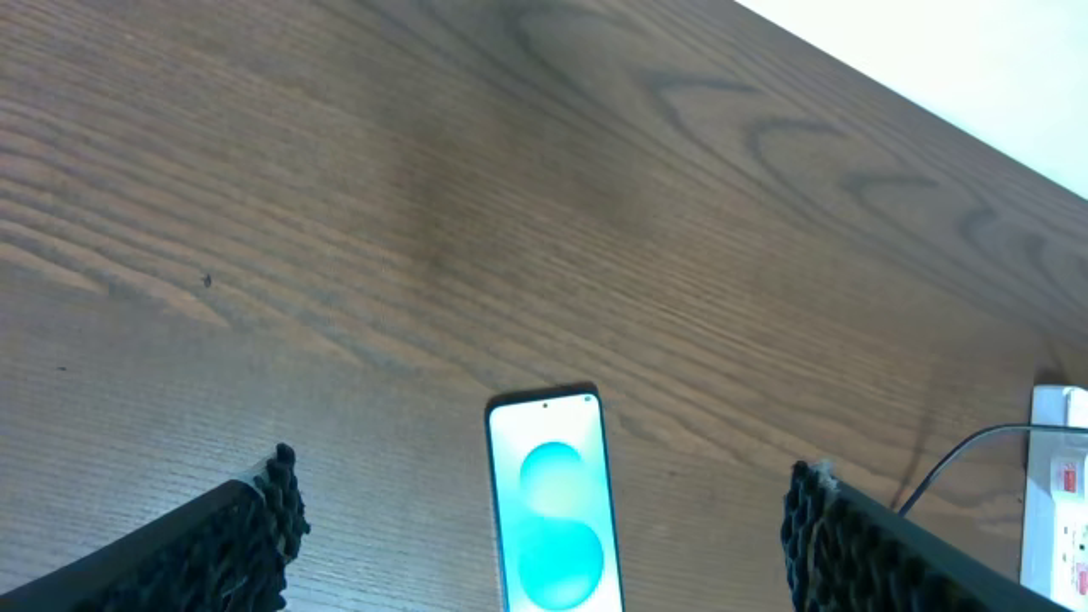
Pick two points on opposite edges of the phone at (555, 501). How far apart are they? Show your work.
Physical size ≈ 7.3 cm
Opposite edges: (495, 507), (610, 496)
Apparent size = √((610 - 495)² + (507 - 496)²) = 116 px
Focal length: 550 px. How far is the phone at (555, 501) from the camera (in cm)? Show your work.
Depth = focal length · physical size / apparent size = 550 · 7.3 / 116 = 34.6 cm
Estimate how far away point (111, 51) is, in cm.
29.1
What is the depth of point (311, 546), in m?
0.30
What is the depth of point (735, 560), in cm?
38.5
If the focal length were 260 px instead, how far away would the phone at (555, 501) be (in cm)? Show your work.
Depth = focal length · physical size / apparent size = 260 · 7.3 / 116 = 16.4 cm
